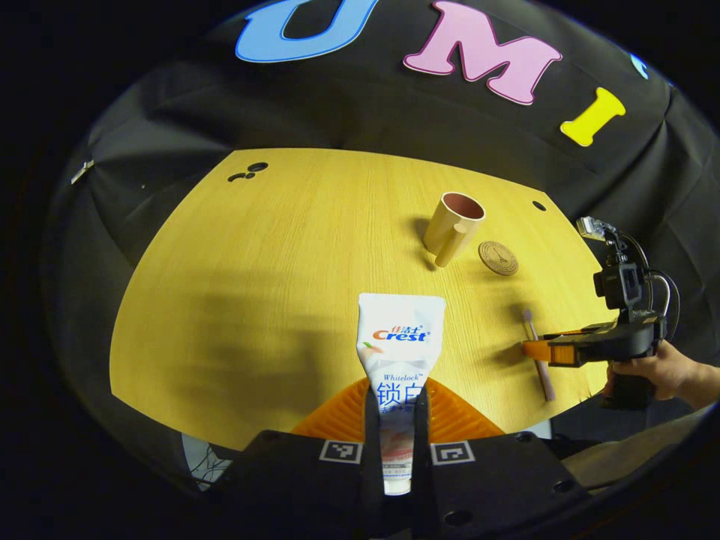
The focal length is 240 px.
Which one's nearer, point (371,443) or point (253,231)?
Answer:
point (371,443)
What's the depth to point (537,196)?
Answer:
~65.6 cm
Tell me how far it is between point (453,165) and point (537,196).
Answer:
~35.5 cm
At what distance from the camera does point (334,108) appear?
Answer:
~47.6 cm
Tell me: point (334,242) or point (411,406), which is nearer the camera?
Answer:
point (411,406)
